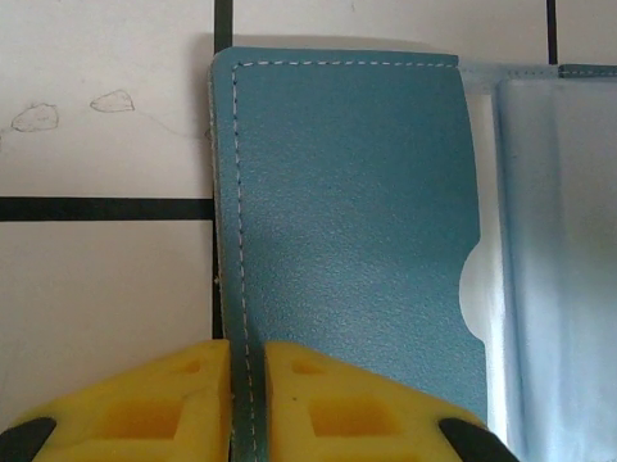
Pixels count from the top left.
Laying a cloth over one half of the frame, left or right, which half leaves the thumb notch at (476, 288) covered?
right
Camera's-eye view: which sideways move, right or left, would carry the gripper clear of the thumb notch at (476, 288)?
left
